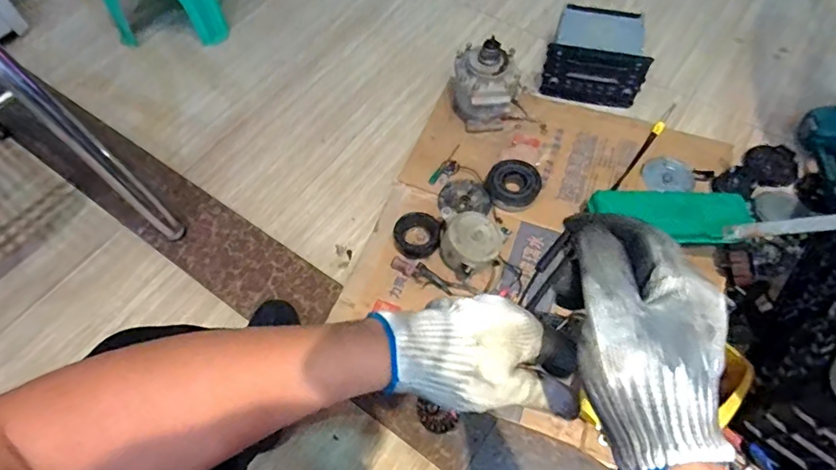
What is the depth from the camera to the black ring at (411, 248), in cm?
93.7
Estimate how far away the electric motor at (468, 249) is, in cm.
89.5
